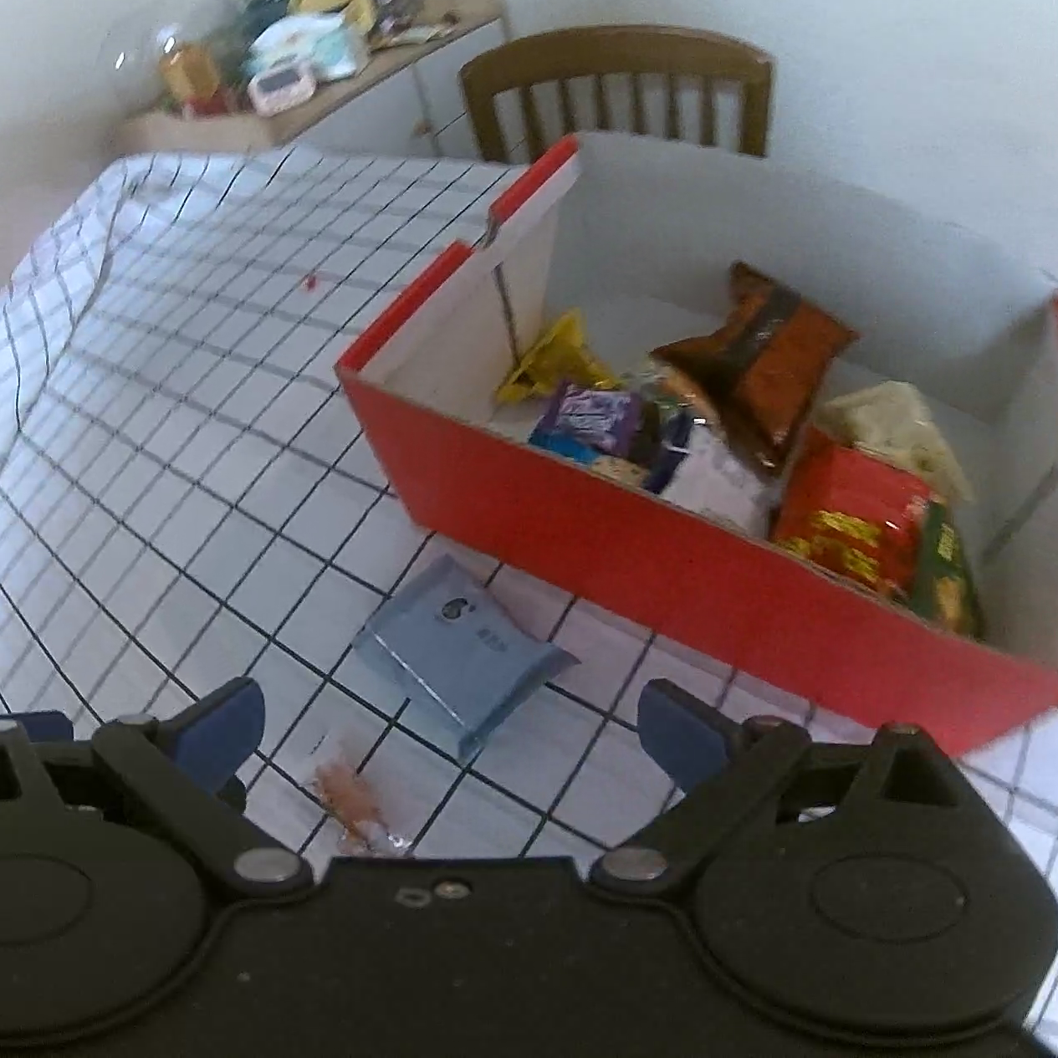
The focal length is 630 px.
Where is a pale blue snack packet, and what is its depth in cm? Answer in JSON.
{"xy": [455, 651], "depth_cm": 24.8}
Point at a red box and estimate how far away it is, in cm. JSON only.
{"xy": [626, 229], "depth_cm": 31.9}
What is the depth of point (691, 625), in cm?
22.3
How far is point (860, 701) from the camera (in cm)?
19.1
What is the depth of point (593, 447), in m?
0.262
